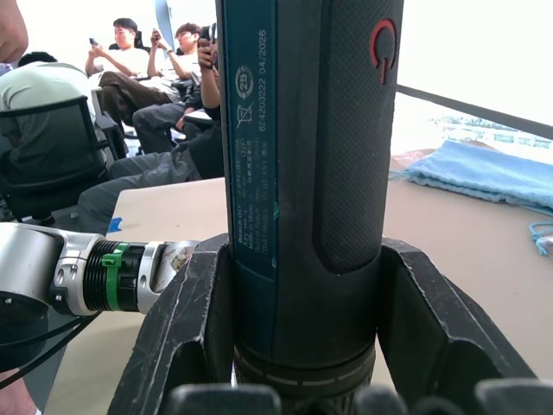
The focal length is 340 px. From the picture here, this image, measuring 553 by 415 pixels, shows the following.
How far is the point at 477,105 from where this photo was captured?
908mm

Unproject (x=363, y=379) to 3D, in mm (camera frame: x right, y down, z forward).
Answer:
(20, 44, 83)

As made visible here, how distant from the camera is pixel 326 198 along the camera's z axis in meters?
0.064

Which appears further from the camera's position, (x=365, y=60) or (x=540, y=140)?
(x=540, y=140)

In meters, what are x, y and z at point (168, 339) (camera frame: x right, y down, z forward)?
(-0.019, 0.023, 0.057)

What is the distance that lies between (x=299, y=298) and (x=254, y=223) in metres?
0.018

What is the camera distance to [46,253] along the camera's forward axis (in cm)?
25.9

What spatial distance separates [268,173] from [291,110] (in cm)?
1.2

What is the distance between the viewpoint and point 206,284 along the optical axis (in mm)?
66

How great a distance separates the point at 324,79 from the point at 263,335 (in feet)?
0.180

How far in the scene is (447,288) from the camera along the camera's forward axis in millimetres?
66

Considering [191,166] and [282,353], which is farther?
[191,166]

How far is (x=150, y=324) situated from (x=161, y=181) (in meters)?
1.263

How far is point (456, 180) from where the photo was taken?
1.884 feet

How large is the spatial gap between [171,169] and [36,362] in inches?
41.11

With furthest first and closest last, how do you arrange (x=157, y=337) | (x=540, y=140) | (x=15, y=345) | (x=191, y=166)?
1. (x=191, y=166)
2. (x=540, y=140)
3. (x=15, y=345)
4. (x=157, y=337)

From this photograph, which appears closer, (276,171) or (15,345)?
(276,171)

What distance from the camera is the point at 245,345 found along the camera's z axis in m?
0.081

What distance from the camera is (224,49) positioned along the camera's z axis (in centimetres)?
6.5

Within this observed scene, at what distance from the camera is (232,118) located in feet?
0.218

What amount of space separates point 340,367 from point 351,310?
0.047 feet

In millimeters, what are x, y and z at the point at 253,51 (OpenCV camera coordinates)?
(-5, -26, 60)

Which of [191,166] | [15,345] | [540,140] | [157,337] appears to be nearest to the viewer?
[157,337]
